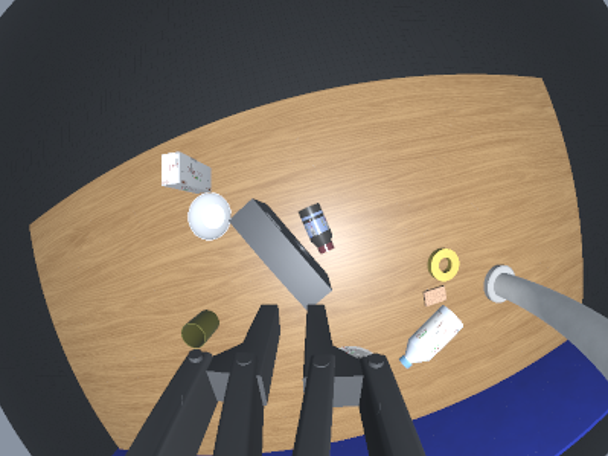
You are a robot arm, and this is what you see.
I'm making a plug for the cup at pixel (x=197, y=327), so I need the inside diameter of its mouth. 5 centimeters
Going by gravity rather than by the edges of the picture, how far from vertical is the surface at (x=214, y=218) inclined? 89 degrees
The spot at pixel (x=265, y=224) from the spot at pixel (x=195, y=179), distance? 17 centimeters
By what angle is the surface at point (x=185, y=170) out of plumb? 2 degrees
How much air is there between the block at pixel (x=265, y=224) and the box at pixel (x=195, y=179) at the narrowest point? 10 centimeters
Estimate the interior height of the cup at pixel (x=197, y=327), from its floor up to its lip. 7 centimeters
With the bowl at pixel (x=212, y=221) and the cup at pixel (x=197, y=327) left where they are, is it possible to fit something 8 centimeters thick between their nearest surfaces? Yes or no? Yes
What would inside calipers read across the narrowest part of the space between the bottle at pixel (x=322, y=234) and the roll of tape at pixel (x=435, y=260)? 20 centimeters
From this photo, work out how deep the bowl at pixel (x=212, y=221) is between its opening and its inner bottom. 2 centimeters
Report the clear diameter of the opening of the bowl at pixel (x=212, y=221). 9 centimeters
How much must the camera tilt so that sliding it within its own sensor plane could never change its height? 2 degrees
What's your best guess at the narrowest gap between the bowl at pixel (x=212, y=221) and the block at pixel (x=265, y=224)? 3 centimeters
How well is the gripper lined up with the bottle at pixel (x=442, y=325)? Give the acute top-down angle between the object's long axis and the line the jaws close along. 44 degrees
